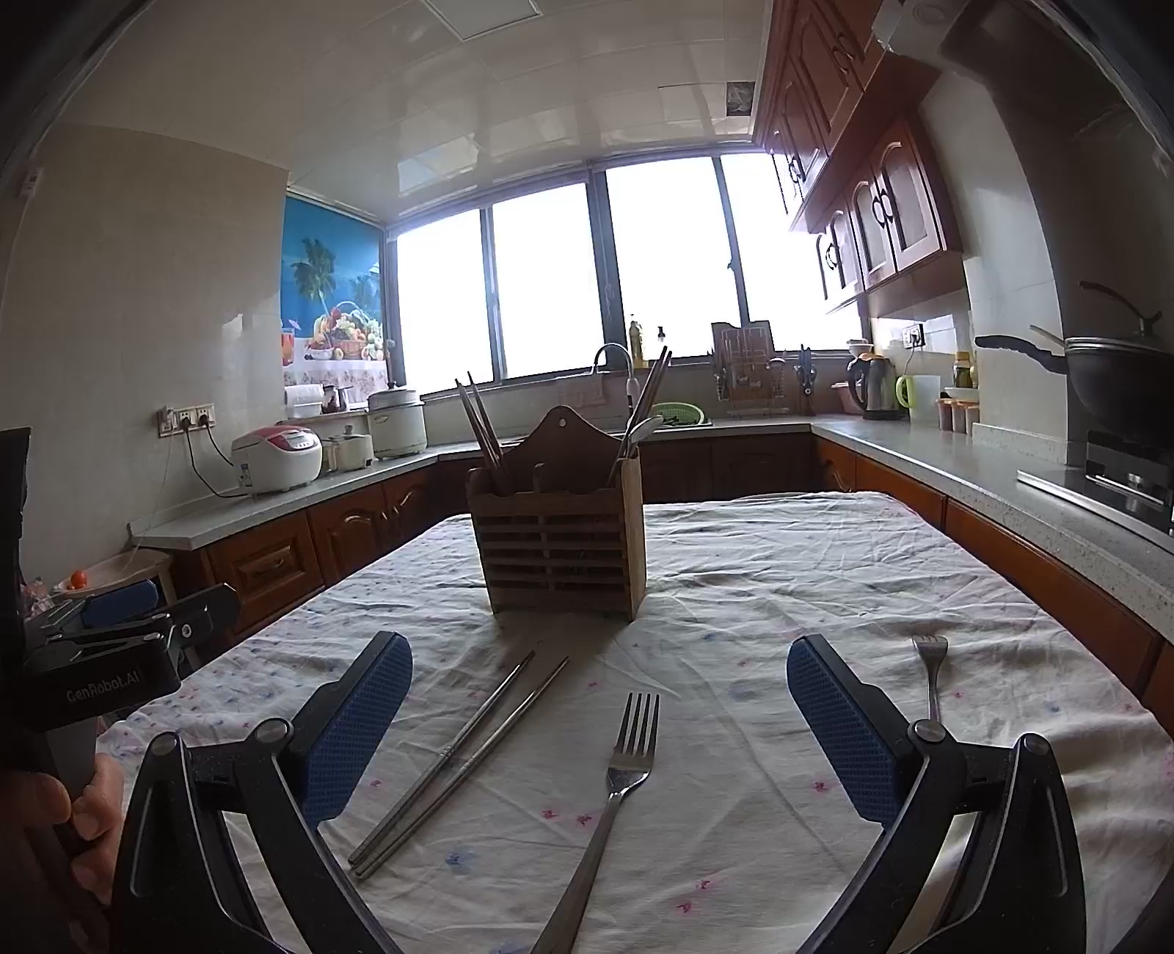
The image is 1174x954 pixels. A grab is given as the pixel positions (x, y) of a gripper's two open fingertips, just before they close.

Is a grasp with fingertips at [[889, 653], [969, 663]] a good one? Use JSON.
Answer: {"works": true}

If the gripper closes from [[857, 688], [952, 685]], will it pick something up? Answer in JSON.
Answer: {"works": false, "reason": "misses"}

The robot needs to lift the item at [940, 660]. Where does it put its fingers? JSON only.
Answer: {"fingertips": [[901, 654], [959, 659]]}

